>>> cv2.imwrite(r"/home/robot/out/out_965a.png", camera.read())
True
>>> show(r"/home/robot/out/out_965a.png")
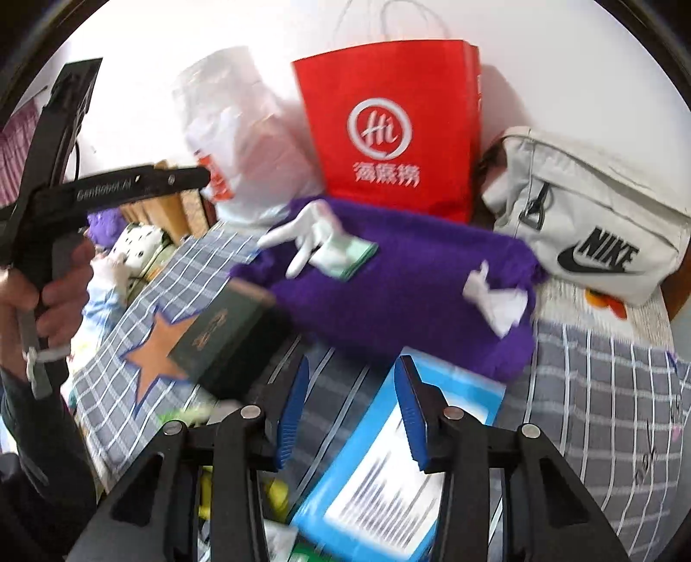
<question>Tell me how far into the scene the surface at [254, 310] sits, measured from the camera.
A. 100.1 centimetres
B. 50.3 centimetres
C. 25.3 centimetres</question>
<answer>C</answer>
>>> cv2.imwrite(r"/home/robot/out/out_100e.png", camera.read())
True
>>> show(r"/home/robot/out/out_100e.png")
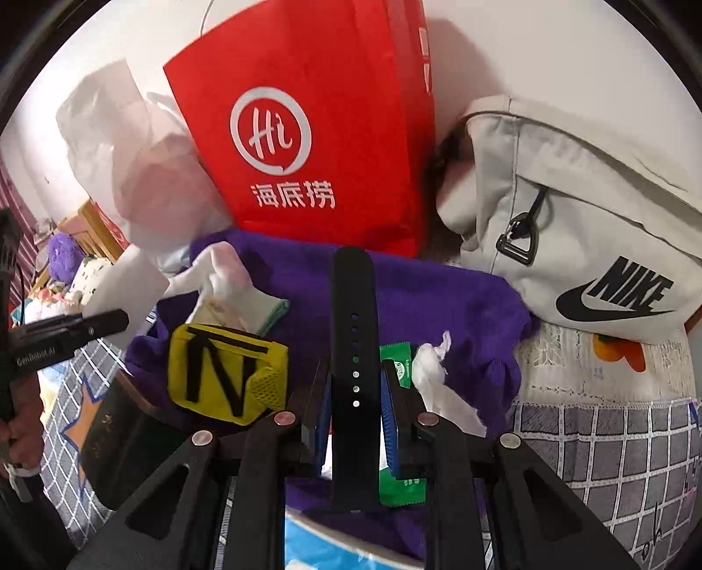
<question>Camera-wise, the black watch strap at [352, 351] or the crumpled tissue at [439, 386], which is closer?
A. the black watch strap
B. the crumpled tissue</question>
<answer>A</answer>
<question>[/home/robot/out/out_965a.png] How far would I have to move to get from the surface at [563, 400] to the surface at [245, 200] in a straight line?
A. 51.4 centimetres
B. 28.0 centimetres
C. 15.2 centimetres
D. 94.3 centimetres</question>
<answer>A</answer>
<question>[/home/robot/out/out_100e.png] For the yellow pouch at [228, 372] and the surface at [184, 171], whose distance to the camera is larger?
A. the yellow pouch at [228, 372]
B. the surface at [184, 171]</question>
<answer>B</answer>
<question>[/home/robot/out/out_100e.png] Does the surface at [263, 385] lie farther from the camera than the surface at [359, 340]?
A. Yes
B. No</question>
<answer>A</answer>
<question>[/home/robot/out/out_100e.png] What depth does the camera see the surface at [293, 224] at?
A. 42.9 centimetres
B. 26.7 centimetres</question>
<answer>B</answer>
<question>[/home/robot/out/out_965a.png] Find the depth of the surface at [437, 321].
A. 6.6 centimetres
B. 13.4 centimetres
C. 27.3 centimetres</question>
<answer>C</answer>
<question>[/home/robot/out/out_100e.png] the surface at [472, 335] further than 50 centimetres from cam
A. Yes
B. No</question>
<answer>B</answer>
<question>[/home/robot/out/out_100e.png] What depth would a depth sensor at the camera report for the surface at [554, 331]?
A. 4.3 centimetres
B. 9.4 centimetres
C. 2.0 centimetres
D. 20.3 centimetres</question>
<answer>D</answer>
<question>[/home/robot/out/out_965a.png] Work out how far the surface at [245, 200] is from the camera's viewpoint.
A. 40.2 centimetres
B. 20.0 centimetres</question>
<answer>A</answer>
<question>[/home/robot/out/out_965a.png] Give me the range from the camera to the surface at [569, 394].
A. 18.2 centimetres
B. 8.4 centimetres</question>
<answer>A</answer>
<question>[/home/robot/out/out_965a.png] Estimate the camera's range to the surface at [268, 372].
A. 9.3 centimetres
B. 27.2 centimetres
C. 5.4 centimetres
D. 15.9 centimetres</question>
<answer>B</answer>
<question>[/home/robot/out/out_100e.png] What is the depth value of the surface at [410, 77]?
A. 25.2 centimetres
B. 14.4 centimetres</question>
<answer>B</answer>
